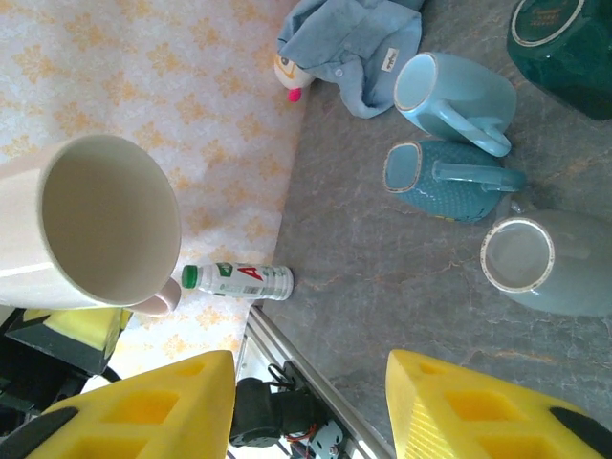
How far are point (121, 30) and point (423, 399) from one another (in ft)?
2.482

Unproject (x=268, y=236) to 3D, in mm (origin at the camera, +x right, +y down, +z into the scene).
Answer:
(-95, 24, 859)

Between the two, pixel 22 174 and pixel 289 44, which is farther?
pixel 289 44

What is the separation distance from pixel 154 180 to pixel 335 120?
505 mm

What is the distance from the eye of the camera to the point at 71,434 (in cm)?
5.6

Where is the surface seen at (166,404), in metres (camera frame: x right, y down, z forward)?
(-0.027, 0.034, 0.070)

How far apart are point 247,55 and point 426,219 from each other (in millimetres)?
513

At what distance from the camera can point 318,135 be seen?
71.2 cm

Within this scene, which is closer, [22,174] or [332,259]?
[22,174]

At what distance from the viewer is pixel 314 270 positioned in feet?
2.183

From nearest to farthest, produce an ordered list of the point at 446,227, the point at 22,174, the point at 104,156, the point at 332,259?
the point at 22,174
the point at 104,156
the point at 446,227
the point at 332,259

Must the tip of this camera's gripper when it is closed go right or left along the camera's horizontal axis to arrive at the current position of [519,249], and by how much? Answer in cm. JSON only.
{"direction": "right", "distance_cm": 14.4}

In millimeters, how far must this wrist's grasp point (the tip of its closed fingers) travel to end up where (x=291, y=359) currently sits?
623

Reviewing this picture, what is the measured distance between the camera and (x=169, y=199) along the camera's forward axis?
8.52 inches

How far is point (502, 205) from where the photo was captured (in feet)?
1.234

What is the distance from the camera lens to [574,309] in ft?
0.884

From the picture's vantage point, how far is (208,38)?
2.303 ft

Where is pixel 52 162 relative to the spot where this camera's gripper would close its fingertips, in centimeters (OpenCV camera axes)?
(-10.1, -6.0, 5.1)

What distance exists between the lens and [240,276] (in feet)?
2.176

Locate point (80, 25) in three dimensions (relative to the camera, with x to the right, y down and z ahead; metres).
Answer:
(-0.375, -0.329, 0.605)

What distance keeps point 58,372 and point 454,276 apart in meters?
0.369

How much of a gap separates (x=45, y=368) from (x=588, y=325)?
15.73 inches

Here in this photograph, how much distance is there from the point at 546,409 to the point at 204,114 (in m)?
0.755

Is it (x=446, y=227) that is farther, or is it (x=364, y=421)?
(x=364, y=421)

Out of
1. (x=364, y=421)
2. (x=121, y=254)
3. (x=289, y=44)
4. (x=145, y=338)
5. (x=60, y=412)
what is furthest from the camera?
(x=145, y=338)

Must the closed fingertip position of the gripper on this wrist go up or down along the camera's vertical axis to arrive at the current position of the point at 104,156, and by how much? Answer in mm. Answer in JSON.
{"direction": "up", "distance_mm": 71}

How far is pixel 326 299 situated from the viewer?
621mm
